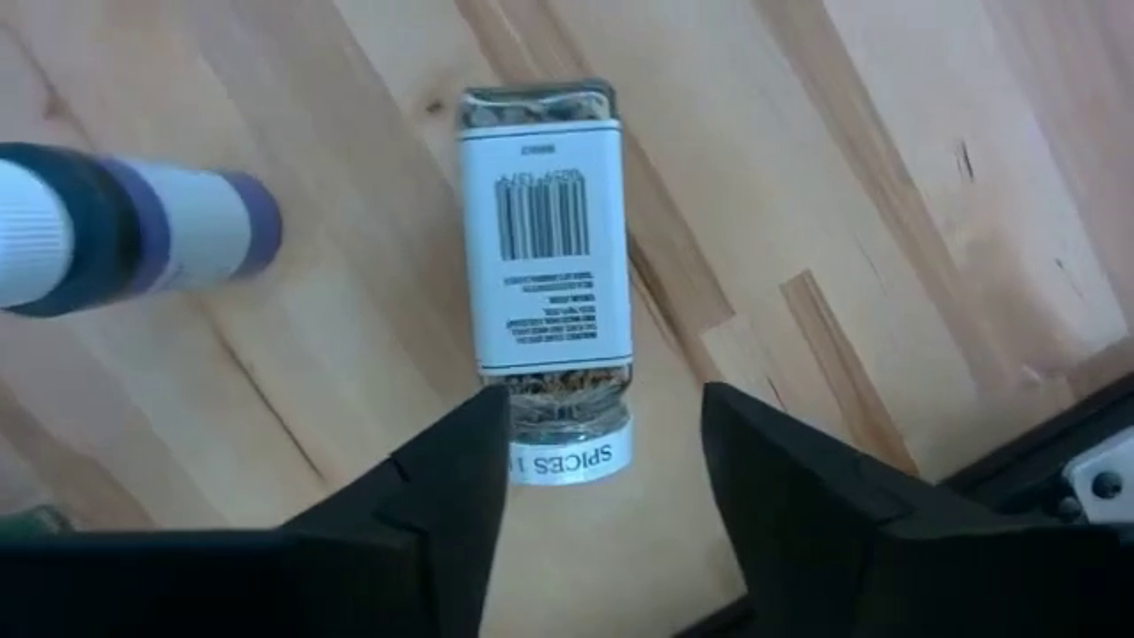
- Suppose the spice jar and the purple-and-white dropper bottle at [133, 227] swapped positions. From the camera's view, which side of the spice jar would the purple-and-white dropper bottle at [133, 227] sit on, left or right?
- Right
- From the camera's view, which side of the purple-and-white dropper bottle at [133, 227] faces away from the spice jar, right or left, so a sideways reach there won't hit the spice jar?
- Left
